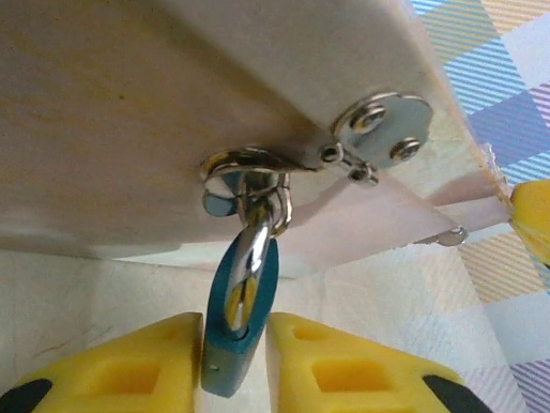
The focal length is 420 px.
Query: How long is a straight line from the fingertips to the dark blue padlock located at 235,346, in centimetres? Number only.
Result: 2.0
